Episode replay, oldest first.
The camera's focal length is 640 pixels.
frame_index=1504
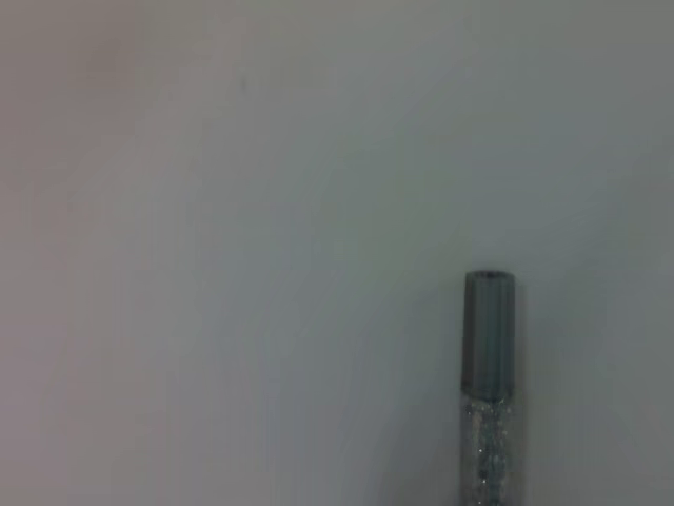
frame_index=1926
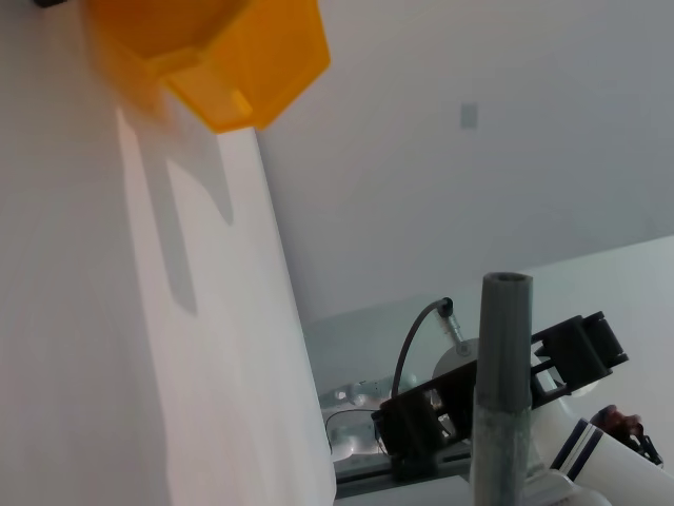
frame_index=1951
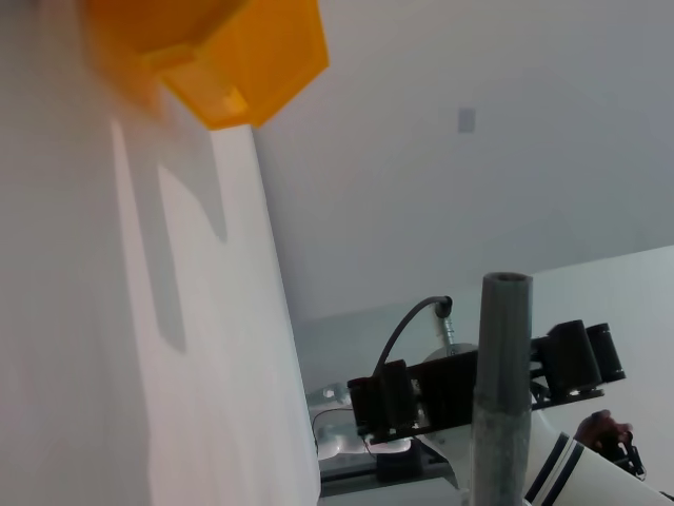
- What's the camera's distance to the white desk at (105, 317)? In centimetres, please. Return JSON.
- {"answer_cm": 29.9}
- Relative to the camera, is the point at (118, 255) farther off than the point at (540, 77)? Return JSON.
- {"answer": false}
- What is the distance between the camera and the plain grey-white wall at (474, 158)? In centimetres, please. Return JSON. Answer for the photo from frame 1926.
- {"answer_cm": 78.9}
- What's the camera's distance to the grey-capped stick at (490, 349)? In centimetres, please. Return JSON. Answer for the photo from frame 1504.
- {"answer_cm": 17.2}
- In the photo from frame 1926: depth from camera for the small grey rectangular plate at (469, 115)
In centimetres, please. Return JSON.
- {"answer_cm": 79.0}
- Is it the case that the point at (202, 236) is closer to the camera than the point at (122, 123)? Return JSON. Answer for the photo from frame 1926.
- {"answer": false}
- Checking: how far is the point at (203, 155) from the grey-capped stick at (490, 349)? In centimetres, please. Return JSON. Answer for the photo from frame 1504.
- {"answer_cm": 9.5}
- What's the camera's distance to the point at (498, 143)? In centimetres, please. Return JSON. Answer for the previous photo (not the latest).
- {"answer_cm": 78.7}
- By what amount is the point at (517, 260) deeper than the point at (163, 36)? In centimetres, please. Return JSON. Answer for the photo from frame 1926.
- {"answer_cm": 44.0}
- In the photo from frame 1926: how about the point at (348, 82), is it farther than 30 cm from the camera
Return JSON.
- {"answer": true}
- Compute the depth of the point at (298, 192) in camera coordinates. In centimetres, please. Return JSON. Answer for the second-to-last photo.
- {"answer_cm": 80.5}
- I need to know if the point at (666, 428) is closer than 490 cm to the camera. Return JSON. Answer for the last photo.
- {"answer": true}
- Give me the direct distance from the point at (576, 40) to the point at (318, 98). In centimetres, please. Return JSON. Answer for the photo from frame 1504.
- {"answer_cm": 6.9}
